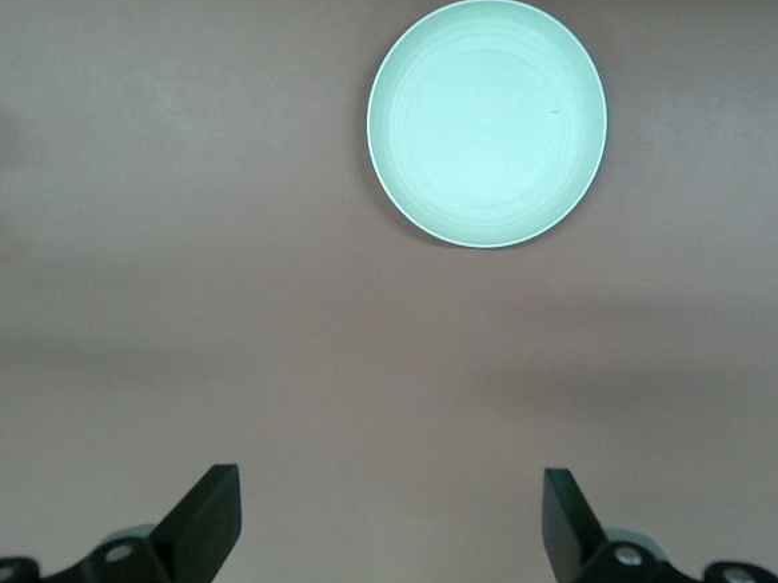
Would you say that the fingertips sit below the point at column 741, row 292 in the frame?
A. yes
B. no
A.

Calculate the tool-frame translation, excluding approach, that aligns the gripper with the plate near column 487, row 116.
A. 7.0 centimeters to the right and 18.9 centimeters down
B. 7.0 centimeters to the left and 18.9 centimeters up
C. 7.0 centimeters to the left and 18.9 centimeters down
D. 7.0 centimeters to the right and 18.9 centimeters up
D.

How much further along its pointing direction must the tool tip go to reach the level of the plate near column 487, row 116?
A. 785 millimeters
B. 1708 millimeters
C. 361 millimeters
C.

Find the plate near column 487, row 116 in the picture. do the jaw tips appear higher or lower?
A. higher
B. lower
B.

